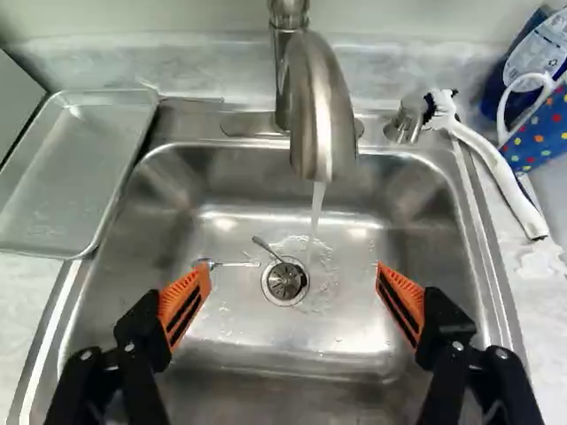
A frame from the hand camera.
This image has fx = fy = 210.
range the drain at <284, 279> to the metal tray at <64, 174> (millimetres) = 456
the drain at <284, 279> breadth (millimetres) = 107
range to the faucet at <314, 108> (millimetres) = 139
